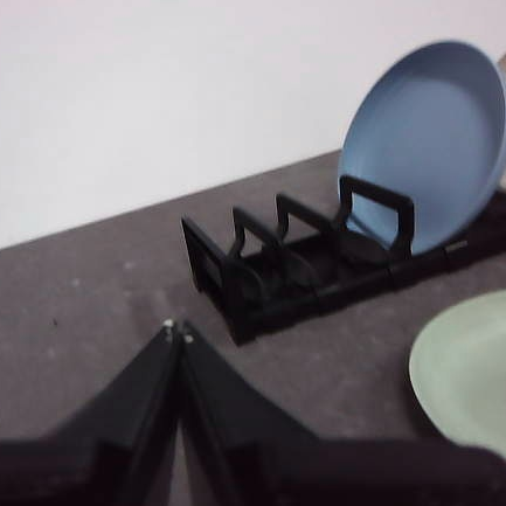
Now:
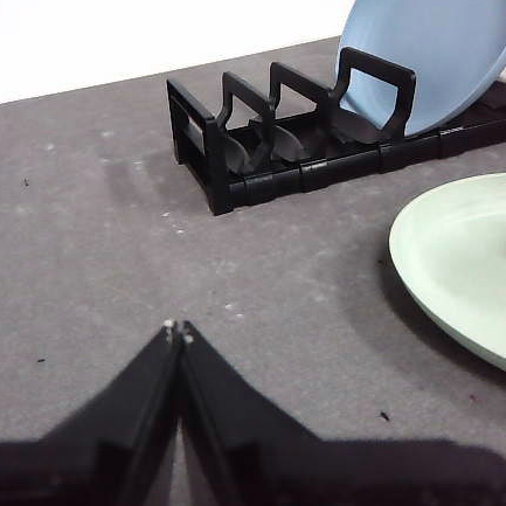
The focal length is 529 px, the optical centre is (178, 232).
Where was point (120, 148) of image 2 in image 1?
[143, 280]
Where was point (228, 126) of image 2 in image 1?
[243, 254]
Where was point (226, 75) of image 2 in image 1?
[235, 210]
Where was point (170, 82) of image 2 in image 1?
[184, 221]
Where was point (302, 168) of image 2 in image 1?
[316, 293]
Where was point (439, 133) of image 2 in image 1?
[445, 249]
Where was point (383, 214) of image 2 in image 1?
[402, 336]
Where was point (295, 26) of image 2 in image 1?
[296, 145]
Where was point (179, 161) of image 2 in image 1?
[199, 290]
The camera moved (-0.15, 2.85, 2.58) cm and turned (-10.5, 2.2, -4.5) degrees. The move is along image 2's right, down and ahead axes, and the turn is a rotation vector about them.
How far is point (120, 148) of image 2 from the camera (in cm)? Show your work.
Match in image 1: (143, 280)
Lens distortion: small
Corrected for the turn = (143, 280) rotated by (10.5, -2.2, 4.5) degrees = (123, 179)
Shift in y = 179 - 148 = 31 px
Pixels from centre = 179 - 232 = -53 px
Depth = (focal length · move down - pixels from centre · move ahead) / shift = (529 · 2.85 - (-53) · 2.58) / 31 = (1507.65 - (-136.74)) / 31 = 1644.39 / 31 = 53.0 cm
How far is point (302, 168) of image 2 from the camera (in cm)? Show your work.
Match in image 1: (316, 293)
Lens distortion: small
Corrected for the turn = (316, 293) rotated by (10.5, -2.2, 4.5) degrees = (292, 205)
Shift in y = 205 - 168 = 37 px
Pixels from centre = 205 - 232 = -27 px
Depth = (focal length · move down - pixels from centre · move ahead) / shift = (529 · 2.85 - (-27) · 2.58) / 37 = (1507.65 - (-69.66)) / 37 = 1577.31 / 37 = 42.6 cm
